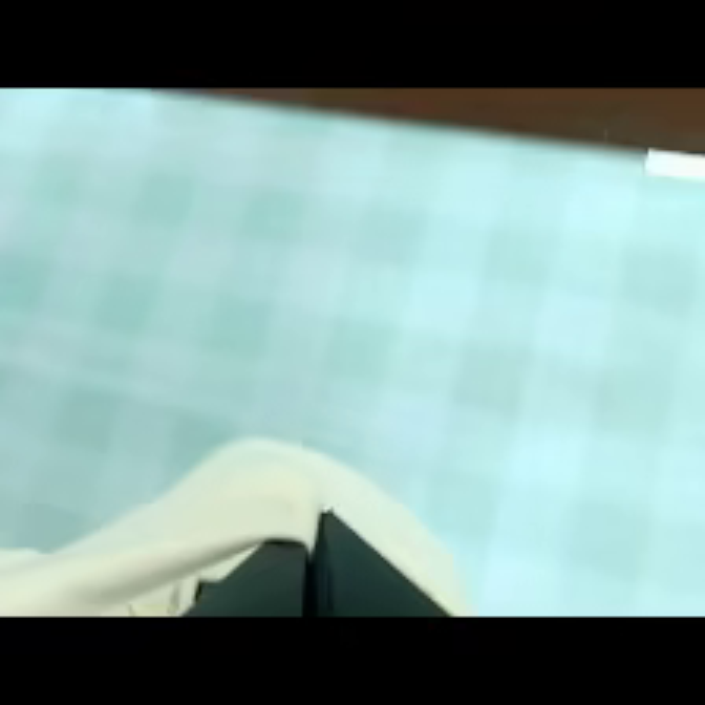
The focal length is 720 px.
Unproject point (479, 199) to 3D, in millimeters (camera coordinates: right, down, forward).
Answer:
(111, -123, 462)

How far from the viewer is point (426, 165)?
1.550 feet

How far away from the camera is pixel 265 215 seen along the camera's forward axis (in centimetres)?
48.3

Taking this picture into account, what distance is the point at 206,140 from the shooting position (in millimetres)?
504

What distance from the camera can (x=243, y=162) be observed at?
496mm

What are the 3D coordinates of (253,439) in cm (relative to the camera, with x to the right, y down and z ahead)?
(-3.3, 3.0, 45.0)

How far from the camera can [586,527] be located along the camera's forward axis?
39.9 centimetres

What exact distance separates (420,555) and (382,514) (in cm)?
3.2

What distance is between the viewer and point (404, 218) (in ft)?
1.53

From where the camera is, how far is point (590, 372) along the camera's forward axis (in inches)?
16.68

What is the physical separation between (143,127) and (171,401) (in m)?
0.20

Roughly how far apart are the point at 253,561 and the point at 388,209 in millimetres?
356

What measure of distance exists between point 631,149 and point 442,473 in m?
0.23

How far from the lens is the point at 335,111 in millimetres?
489

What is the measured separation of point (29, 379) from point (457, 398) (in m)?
0.28

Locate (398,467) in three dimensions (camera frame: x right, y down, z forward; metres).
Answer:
(0.054, 0.045, 0.426)

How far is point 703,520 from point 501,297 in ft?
0.55

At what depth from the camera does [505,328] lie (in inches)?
17.27
